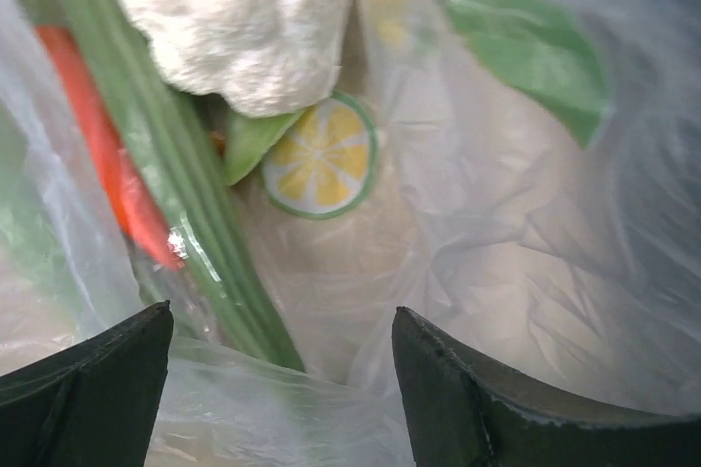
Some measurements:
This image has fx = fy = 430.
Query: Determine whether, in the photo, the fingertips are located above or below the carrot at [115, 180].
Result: below
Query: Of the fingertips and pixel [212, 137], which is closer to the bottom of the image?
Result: the fingertips
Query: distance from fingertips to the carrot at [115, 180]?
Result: roughly 0.114 m
